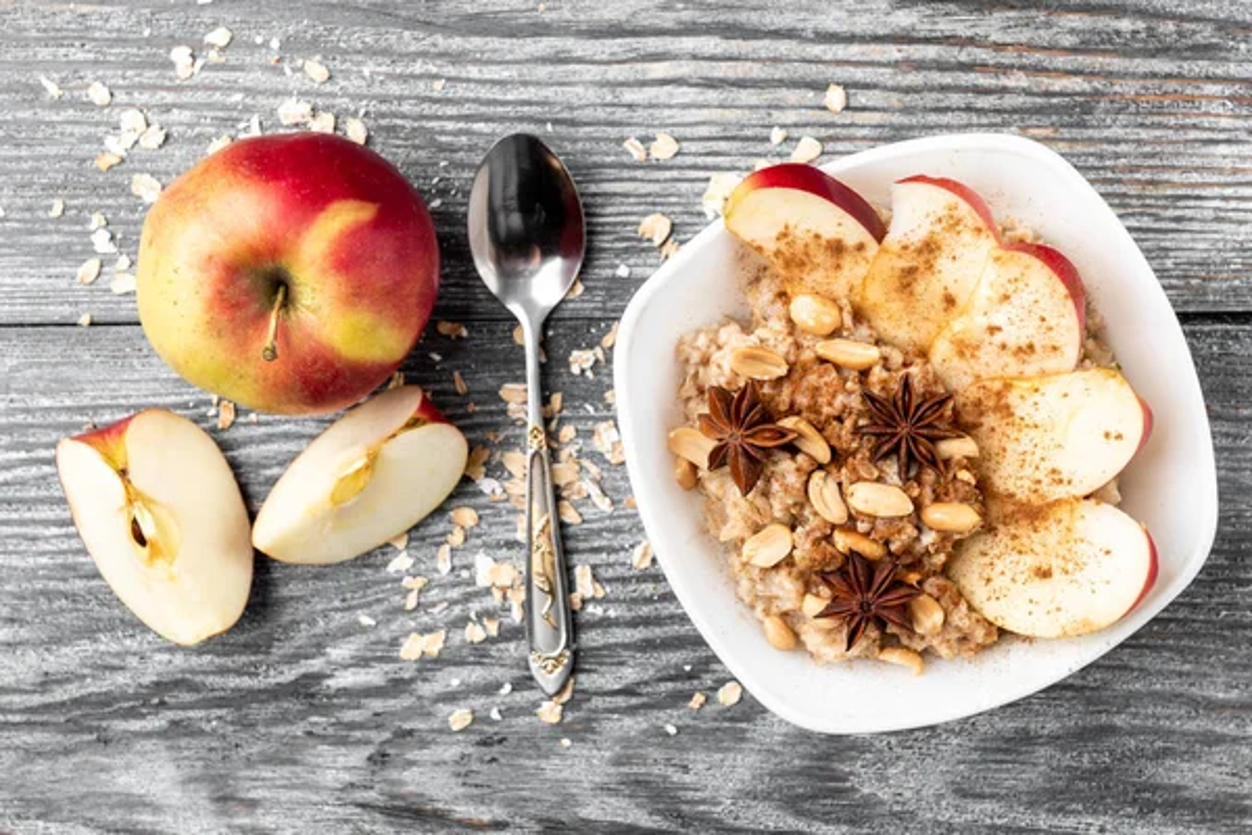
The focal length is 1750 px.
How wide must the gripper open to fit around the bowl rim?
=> 0.141 meters.
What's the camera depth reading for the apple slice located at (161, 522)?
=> 0.461 meters.
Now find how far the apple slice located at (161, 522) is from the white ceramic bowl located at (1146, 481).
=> 0.253 meters.
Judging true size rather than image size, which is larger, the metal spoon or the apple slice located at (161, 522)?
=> The metal spoon.
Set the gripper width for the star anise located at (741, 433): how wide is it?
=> 0.025 meters.
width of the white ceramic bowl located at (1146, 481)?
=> 0.140 meters.
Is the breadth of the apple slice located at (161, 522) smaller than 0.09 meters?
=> Yes.
